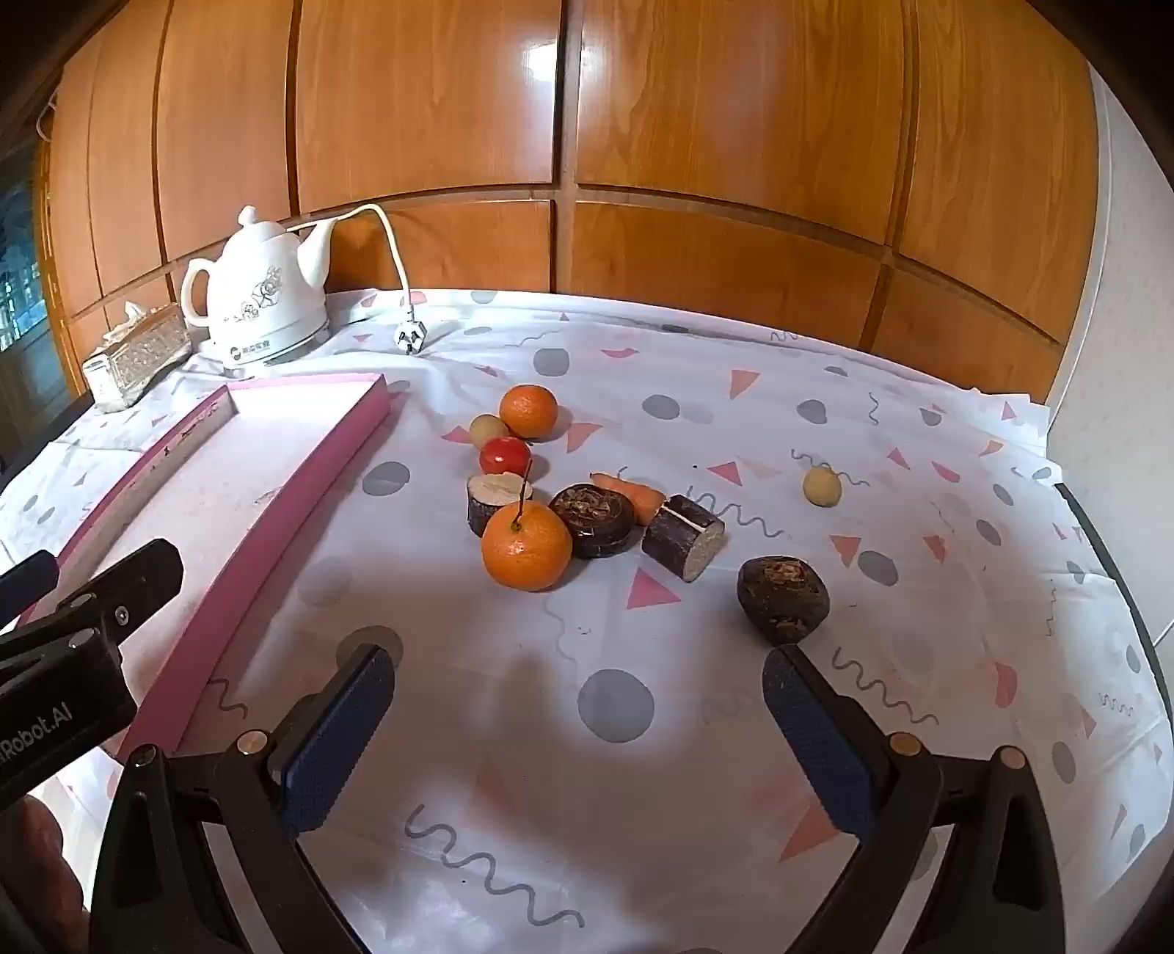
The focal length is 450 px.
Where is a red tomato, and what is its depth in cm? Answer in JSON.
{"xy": [503, 455], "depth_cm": 25.5}
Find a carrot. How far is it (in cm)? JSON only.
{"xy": [617, 485], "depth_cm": 25.4}
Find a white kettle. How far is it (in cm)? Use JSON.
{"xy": [266, 299], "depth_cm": 35.9}
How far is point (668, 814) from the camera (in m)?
0.130
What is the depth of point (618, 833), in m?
0.125
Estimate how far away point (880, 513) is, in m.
0.269
